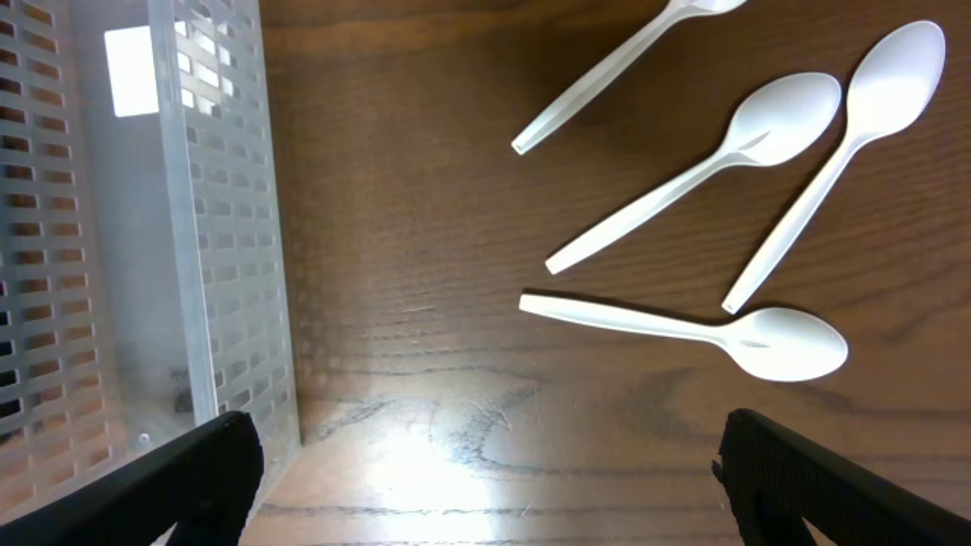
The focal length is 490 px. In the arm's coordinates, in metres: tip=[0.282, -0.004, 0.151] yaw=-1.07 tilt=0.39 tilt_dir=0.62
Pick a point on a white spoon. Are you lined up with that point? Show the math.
White spoon: pixel (786, 348)
Where the gripper would land: (497, 325)
Error right in the image: about 0.146 m
Error up in the image: about -0.008 m
Image right, in the arm's axes = (cos(yaw), sin(yaw)) = (cos(-1.07), sin(-1.07)) = (0.480, -0.877)
Image up, in the arm's axes = (-sin(yaw), cos(yaw)) = (0.877, 0.480)
Move = error right * image right + error up * image up = 0.146 * (0.480, -0.877) + (-0.008) * (0.877, 0.480) = (0.063, -0.132) m
Goal = tip + move = (0.282, -0.004) + (0.063, -0.132) = (0.345, -0.136) m
Distance to move = sqrt(0.063^2 + (-0.132)^2) = 0.146 m
Lined up (within 0.02 m)? 0.146 >= 0.02, so no
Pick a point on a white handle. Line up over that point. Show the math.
White handle: pixel (783, 235)
Where the gripper would land: (497, 325)
Error right in the image: about 0.143 m
Error up in the image: about 0.048 m
Image right, in the arm's axes = (cos(yaw), sin(yaw)) = (cos(-1.07), sin(-1.07)) = (0.480, -0.877)
Image up, in the arm's axes = (-sin(yaw), cos(yaw)) = (0.877, 0.480)
Move = error right * image right + error up * image up = 0.143 * (0.480, -0.877) + 0.048 * (0.877, 0.480) = (0.111, -0.102) m
Goal = tip + move = (0.282, -0.004) + (0.111, -0.102) = (0.393, -0.106) m
Distance to move = sqrt(0.111^2 + (-0.102)^2) = 0.151 m
Lined up already (within 0.02 m)? 0.151 >= 0.02, so no
